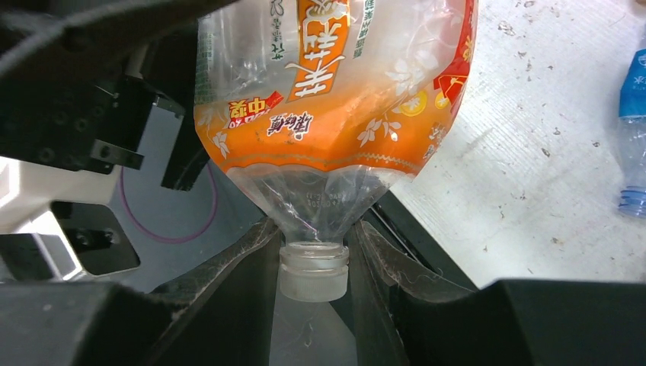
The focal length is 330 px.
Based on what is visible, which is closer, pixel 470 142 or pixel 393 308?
pixel 393 308

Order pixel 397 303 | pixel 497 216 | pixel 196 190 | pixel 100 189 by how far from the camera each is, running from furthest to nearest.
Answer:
pixel 196 190 → pixel 497 216 → pixel 100 189 → pixel 397 303

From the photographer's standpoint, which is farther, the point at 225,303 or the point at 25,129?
the point at 25,129

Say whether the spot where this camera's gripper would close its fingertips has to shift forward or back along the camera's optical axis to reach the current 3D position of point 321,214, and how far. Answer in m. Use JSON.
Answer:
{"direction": "back", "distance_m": 0.029}

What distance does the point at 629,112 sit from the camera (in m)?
0.30

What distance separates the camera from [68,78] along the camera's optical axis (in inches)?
3.88

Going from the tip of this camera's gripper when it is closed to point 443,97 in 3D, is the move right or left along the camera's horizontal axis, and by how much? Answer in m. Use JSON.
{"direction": "right", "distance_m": 0.046}

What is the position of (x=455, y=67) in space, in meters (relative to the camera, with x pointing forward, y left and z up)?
(0.112, -0.046, 0.039)

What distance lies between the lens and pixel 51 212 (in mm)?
140

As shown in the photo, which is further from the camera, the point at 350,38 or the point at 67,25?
the point at 350,38

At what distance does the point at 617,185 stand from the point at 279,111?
1.253 feet

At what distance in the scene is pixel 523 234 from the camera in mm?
367

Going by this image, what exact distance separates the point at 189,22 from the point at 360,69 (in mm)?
58

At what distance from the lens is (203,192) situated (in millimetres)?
565

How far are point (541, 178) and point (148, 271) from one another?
0.63 metres

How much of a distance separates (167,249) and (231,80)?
1.805 ft

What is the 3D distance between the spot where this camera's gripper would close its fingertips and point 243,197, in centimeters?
39.7

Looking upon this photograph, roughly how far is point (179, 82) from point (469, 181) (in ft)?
1.09

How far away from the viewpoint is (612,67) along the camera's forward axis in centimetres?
33.3

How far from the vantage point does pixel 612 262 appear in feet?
1.09

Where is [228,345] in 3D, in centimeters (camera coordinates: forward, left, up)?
(6.7, 1.9, -3.3)

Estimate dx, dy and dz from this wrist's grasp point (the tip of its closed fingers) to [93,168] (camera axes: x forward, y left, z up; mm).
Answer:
(0, 101, 25)

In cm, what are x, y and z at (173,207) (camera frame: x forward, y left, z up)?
(59.5, 26.6, -4.4)

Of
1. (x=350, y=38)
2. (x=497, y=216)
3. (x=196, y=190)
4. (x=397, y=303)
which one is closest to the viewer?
(x=397, y=303)

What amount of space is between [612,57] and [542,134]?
0.10 meters

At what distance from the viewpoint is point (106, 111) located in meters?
0.14

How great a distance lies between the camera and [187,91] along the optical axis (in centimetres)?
18.8
